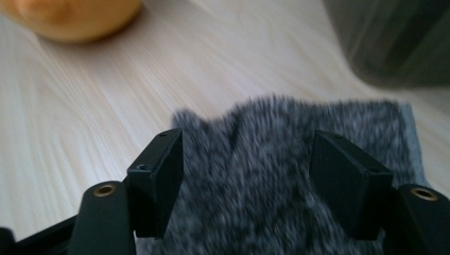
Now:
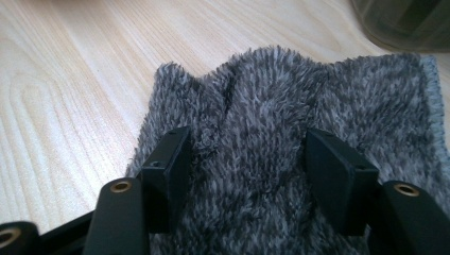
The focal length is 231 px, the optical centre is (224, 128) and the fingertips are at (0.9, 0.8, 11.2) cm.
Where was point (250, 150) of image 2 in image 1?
[251, 188]
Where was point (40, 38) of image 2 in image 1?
[73, 86]
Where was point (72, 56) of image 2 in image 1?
[100, 101]
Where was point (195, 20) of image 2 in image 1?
[204, 65]
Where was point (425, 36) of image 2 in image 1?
[408, 74]
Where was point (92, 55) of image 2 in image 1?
[117, 100]
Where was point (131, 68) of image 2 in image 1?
[150, 111]
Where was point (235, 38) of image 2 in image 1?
[239, 81]
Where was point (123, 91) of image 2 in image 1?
[143, 132]
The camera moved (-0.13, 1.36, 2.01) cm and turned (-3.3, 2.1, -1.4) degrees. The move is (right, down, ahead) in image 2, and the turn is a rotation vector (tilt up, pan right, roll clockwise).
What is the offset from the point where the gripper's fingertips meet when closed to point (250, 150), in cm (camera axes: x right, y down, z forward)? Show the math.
In image 1: (251, 188)
Lens distortion: small
With the camera's turn undone = (251, 188) rotated by (3.3, -2.1, 1.4) degrees = (241, 174)
Shift in y = 174 - 150 = 24 px
Pixels from centre = 174 - 128 = 46 px
Depth = (focal length · move down - pixels from centre · move ahead) / shift = (231 · 1.36 - 46 · 2.01) / 24 = (314.16 - 92.46) / 24 = 221.7 / 24 = 9.2 cm
Right of the camera = (x - centre x) · depth / focal length = (250 - 224) · 9.2 / 231 = 1.0 cm
Down from the camera = (y - centre y) · depth / focal length = (150 - 128) · 9.2 / 231 = 0.9 cm
Offset = (right, down, depth) - fingertips = (1.0, 0.9, 9.2) - (0.9, 0.8, 11.2) = (0.1, 0.1, -2.0) cm
Between the fingers? yes
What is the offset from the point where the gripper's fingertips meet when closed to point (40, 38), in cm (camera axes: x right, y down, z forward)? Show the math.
In image 1: (73, 86)
Lens distortion: small
With the camera's turn undone = (73, 86) rotated by (3.3, -2.1, 1.4) degrees = (60, 67)
Shift in y = 67 - 38 = 29 px
Pixels from centre = 67 - 128 = -61 px
Depth = (focal length · move down - pixels from centre · move ahead) / shift = (231 · 1.36 - (-61) · 2.01) / 29 = (314.16 - (-122.61)) / 29 = 436.77 / 29 = 15.1 cm
Right of the camera = (x - centre x) · depth / focal length = (40 - 224) · 15.1 / 231 = -12.0 cm
Down from the camera = (y - centre y) · depth / focal length = (38 - 128) · 15.1 / 231 = -5.9 cm
Offset = (right, down, depth) - fingertips = (-12.0, -5.9, 15.1) - (0.9, 0.8, 11.2) = (-12.9, -6.7, 3.9) cm
Between the fingers? no
